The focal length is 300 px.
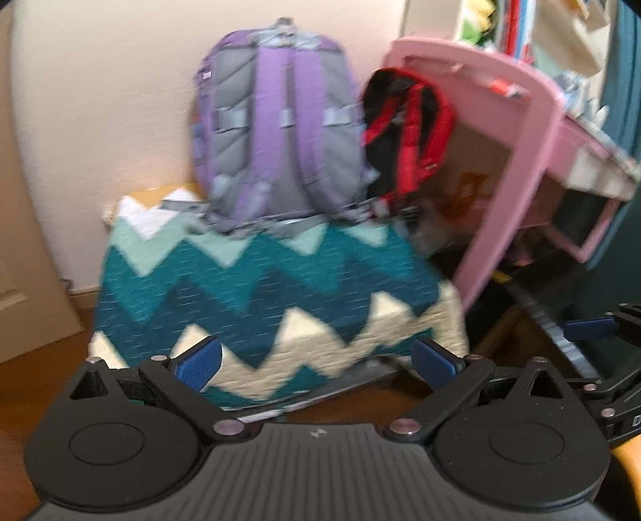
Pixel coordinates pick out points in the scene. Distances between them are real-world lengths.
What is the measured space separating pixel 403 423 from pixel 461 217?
112.4 centimetres

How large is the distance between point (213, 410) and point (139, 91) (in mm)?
726

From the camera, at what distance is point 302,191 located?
59.9cm

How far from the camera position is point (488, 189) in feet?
3.972

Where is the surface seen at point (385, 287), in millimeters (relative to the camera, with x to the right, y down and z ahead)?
(118, 36, 511)

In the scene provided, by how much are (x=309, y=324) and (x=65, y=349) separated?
83.6cm

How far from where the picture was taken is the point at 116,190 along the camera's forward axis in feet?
2.075

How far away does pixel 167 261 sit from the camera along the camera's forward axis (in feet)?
1.580

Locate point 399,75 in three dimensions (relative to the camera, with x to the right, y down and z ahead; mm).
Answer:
(194, -448, 583)

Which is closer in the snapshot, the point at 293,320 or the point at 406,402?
the point at 293,320

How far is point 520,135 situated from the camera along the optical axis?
1.304 ft

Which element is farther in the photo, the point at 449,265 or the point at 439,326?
the point at 449,265

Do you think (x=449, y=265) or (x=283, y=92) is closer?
(x=283, y=92)

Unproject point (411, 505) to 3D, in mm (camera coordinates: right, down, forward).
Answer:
(16, 40, 37)

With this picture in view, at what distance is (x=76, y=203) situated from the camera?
0.593 meters

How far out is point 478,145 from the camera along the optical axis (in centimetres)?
98.0

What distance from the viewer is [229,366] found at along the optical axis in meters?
0.382

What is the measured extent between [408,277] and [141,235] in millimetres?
524

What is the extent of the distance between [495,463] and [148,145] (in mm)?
787

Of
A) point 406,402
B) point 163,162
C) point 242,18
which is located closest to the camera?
point 242,18

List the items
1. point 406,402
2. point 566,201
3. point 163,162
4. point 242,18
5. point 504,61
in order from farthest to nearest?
point 566,201 > point 406,402 > point 163,162 > point 242,18 > point 504,61

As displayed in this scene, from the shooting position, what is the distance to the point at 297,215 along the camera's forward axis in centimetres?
61.4

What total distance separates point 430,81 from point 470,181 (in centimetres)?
50.6
